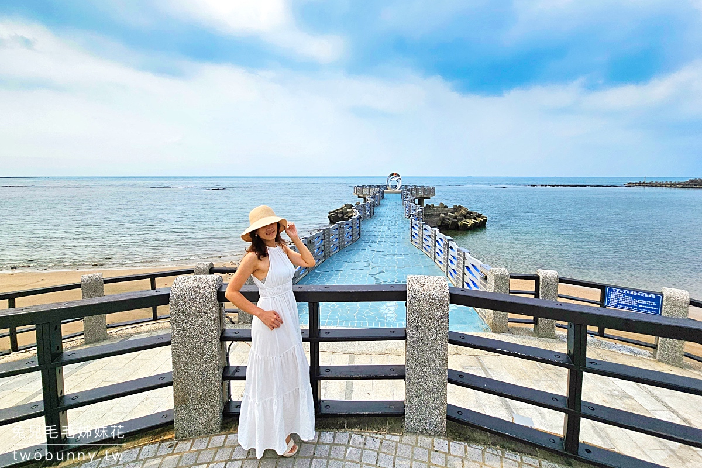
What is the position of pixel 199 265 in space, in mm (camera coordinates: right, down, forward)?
(-3353, 691, 7668)

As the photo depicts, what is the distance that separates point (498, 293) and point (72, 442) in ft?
11.7

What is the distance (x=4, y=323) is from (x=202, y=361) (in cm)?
132

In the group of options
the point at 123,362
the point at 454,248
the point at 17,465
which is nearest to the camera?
the point at 17,465

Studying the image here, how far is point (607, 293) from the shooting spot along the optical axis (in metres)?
6.51

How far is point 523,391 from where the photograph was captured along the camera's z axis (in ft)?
9.12

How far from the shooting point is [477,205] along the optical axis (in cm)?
7638

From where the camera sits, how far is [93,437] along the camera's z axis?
2863 mm

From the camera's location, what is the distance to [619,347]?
21.6ft

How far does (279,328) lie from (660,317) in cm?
263

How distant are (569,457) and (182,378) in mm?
3160

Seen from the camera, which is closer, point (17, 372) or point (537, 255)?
point (17, 372)

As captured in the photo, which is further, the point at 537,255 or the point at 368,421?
the point at 537,255

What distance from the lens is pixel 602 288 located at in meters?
6.57

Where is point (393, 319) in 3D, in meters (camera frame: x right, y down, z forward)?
(1.02, 2.02, 8.23)

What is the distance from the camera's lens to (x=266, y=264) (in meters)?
2.59

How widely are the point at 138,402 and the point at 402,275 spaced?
330 inches

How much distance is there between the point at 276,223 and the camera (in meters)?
2.65

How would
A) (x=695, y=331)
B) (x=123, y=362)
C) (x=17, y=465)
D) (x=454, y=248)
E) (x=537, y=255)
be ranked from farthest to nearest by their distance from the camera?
(x=537, y=255) → (x=454, y=248) → (x=123, y=362) → (x=17, y=465) → (x=695, y=331)

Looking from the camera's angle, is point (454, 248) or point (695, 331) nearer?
point (695, 331)

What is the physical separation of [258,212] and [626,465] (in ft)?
10.9

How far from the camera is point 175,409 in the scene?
293 centimetres

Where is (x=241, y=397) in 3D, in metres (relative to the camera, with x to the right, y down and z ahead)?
(-1.40, 2.08, 4.42)
